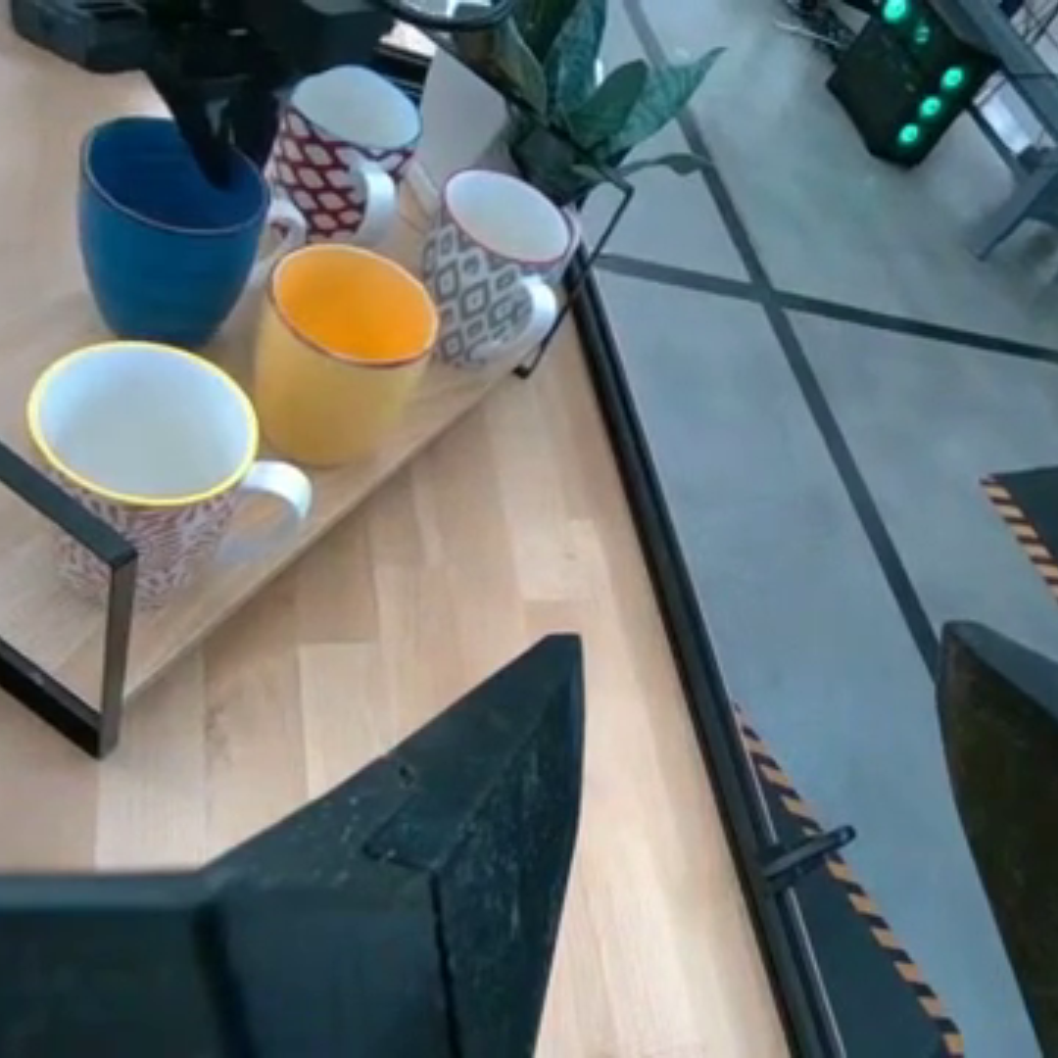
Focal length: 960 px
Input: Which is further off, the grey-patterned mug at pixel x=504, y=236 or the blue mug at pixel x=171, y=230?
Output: the grey-patterned mug
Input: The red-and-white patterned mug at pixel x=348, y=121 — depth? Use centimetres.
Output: approximately 55.2 centimetres
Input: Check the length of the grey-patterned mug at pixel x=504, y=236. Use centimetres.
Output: approximately 11.8 centimetres
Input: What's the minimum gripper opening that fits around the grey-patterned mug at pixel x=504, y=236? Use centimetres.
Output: approximately 7.8 centimetres
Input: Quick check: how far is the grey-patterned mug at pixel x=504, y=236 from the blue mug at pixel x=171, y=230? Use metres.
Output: approximately 0.180 metres
